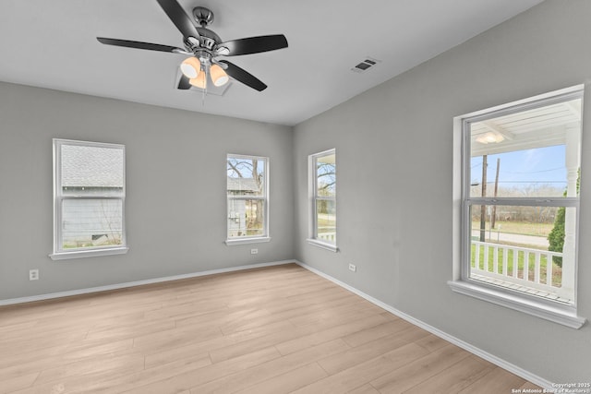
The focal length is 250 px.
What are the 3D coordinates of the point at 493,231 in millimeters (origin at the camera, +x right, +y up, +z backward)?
(1748, -302, -2240)

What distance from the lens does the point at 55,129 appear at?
3.31 m

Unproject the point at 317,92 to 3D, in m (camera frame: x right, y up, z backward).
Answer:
(0.29, 1.41, -3.42)

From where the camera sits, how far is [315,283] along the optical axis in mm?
3877

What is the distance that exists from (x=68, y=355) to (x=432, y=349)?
312 cm

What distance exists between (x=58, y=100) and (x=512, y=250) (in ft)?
17.6

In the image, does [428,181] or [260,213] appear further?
[260,213]

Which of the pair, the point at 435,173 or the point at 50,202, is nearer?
the point at 435,173

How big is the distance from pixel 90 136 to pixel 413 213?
429 centimetres

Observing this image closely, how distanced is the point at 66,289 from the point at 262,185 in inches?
126

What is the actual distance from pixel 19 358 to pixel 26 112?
9.33 ft

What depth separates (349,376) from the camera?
6.29 ft

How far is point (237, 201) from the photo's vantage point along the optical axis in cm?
464

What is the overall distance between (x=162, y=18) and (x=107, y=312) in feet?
10.1

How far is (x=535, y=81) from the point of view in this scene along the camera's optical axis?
1847 mm

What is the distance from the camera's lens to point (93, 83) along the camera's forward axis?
3.12 m

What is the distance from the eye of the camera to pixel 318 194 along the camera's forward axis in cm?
458

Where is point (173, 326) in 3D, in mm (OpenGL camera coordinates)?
(-1270, -1342, -2635)

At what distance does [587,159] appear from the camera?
64.4 inches

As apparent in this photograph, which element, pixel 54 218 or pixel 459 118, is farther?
pixel 54 218

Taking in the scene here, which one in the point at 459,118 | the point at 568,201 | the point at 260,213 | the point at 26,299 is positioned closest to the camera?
the point at 568,201

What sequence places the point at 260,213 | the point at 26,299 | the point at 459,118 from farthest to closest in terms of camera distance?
the point at 260,213 → the point at 26,299 → the point at 459,118

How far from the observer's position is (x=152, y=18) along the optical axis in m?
1.99
